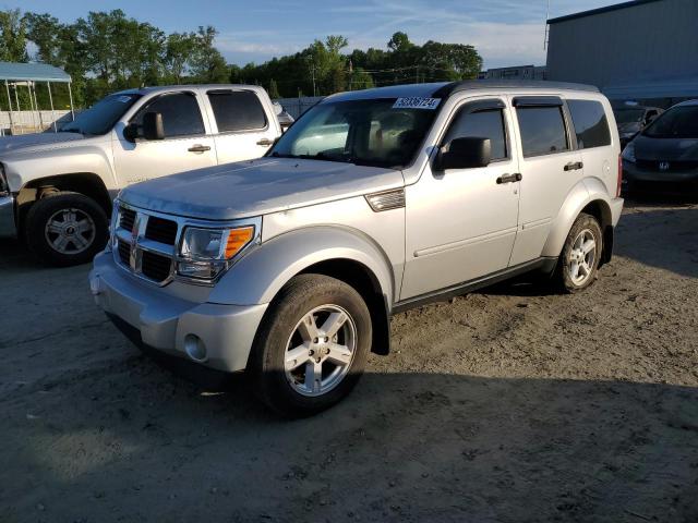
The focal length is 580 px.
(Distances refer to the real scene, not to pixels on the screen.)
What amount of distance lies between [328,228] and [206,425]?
133cm

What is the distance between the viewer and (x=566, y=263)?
17.0 ft

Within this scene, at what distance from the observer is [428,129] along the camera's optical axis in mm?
3963

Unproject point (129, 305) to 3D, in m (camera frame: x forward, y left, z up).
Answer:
(3.27, 1.23, -0.25)

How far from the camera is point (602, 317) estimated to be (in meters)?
4.88

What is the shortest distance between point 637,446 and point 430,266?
161 centimetres

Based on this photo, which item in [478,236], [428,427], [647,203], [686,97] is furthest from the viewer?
[686,97]

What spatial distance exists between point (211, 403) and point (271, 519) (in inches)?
45.2

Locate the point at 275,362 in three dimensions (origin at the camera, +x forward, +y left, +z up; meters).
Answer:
(3.09, 0.39, -0.54)

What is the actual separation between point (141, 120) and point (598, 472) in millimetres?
6285

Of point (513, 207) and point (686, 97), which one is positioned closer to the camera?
point (513, 207)

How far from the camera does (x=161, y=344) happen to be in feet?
10.1

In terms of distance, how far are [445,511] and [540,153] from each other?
3.12 meters

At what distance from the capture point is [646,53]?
3275 centimetres

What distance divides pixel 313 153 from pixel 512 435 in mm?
2511

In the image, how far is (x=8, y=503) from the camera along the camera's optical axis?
2686 millimetres

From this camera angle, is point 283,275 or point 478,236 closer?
point 283,275

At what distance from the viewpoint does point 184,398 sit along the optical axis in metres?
3.64

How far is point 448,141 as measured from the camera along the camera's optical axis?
4016mm

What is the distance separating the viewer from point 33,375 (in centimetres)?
391

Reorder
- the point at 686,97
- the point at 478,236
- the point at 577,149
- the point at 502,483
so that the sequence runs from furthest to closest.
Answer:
the point at 686,97, the point at 577,149, the point at 478,236, the point at 502,483

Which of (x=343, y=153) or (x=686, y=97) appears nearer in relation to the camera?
(x=343, y=153)

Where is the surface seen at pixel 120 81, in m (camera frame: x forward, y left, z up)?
(76.62, 30.09, 23.77)
